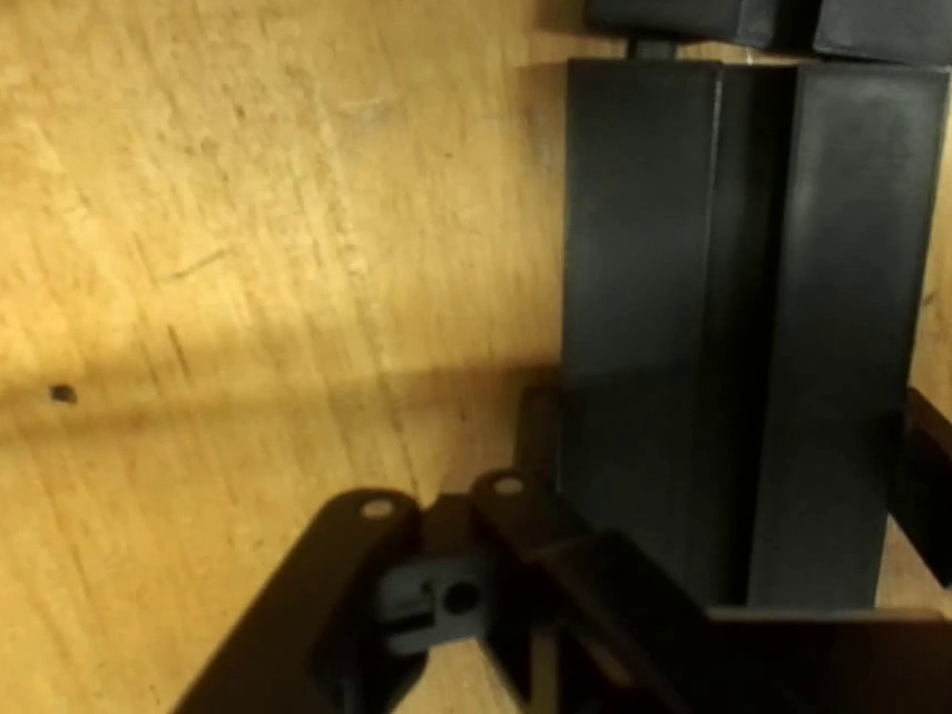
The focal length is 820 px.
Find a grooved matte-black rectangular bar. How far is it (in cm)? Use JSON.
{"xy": [871, 108], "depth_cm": 13.3}
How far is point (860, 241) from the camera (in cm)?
14.0
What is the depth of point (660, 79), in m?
0.133
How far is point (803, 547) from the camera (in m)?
0.157
